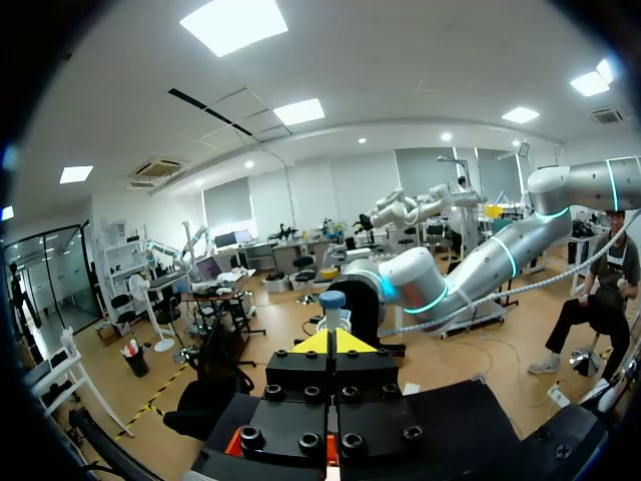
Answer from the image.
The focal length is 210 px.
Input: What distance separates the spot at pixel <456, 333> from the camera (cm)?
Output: 161.9cm
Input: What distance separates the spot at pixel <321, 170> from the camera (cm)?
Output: 464.6cm
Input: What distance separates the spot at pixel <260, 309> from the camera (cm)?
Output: 293.4cm
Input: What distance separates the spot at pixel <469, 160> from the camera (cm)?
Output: 431.3cm
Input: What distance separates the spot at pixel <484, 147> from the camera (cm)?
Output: 398.2cm
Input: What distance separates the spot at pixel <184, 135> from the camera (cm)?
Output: 202.8cm
